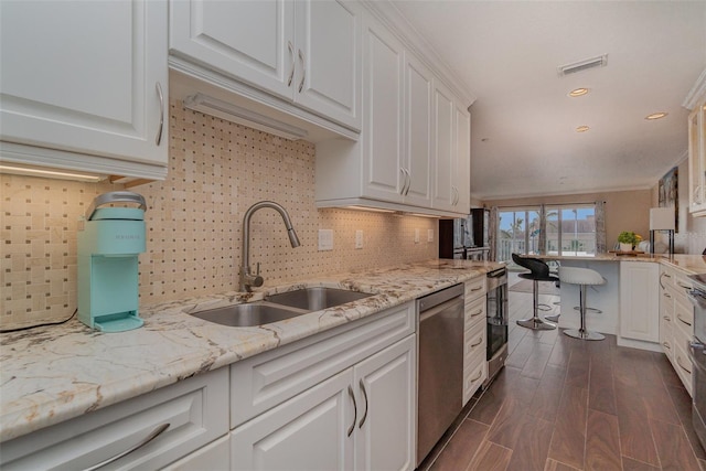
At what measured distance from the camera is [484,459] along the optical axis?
1.67 m

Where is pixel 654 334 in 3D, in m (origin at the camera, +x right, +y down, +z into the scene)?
(3.00, 0.99, 3.19)

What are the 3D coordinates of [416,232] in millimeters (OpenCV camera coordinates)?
(571, -30, 2889)

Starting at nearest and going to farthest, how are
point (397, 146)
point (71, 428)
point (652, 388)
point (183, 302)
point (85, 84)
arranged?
1. point (71, 428)
2. point (85, 84)
3. point (183, 302)
4. point (397, 146)
5. point (652, 388)

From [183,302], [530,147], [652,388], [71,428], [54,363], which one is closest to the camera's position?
[71,428]

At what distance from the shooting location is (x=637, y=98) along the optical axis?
281 cm

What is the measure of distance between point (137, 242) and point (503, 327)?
106 inches

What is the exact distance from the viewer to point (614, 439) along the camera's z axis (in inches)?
72.4

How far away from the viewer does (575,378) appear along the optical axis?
8.50ft

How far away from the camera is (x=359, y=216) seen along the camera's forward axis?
86.0 inches

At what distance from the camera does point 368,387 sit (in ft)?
3.85

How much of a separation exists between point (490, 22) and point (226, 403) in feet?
7.16

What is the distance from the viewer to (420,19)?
180cm

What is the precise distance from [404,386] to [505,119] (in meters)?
3.02

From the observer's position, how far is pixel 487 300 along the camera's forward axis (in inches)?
91.6

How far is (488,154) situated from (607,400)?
350 centimetres

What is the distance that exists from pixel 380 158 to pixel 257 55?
0.82m

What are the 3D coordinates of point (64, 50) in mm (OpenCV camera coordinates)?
(-653, -419, 726)

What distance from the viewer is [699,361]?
5.65 ft

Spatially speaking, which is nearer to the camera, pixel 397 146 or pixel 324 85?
pixel 324 85

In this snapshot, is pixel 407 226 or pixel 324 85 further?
pixel 407 226

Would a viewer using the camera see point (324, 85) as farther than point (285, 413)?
Yes

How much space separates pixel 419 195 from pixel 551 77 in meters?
1.45
